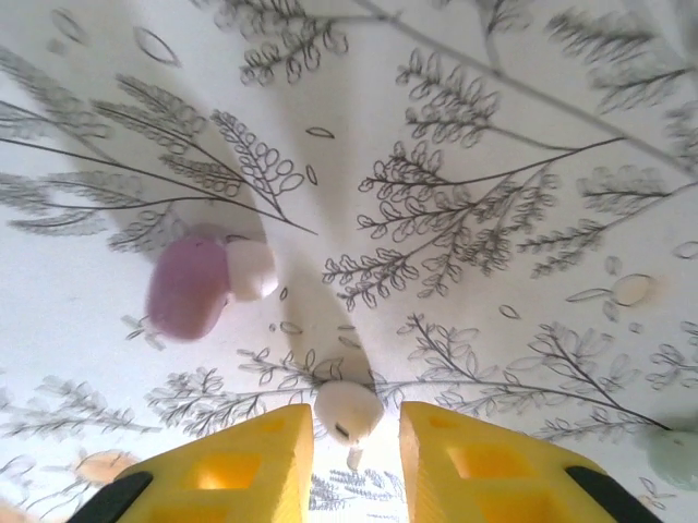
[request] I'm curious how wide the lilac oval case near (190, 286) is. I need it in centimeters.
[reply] 1.4 centimeters
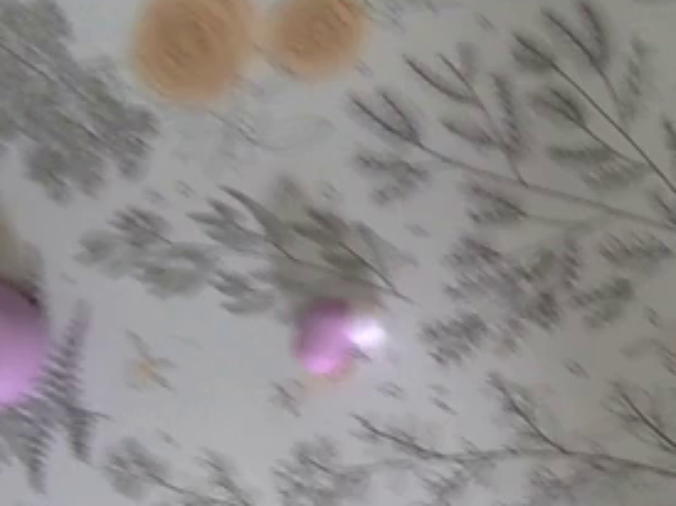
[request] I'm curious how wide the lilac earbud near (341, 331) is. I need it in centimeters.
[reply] 2.4 centimeters
